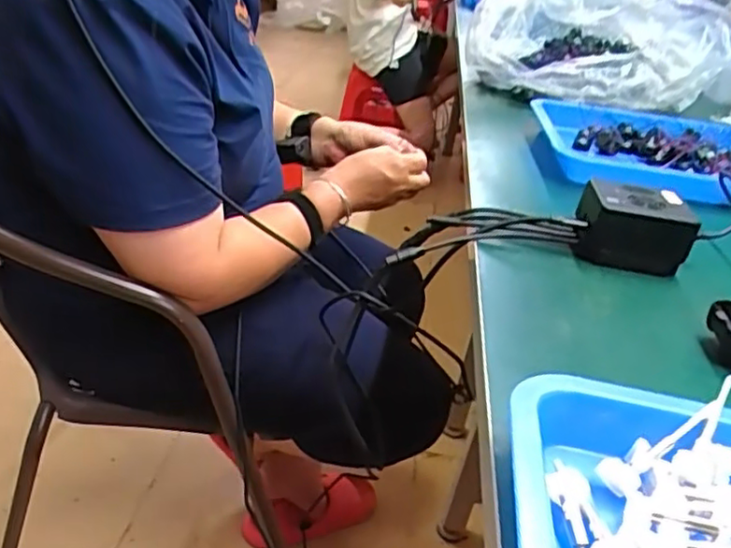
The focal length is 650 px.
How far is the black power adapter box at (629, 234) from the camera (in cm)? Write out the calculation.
Edge pixels: (575, 215), (698, 237)
Actual size ≈ 10.5 cm
Size in the image = √((698 - 575)² + (237 - 215)²) = 125 px
Depth = focal length × actual size / size in the image = 650 × 10.5 / 125 = 54.6 cm
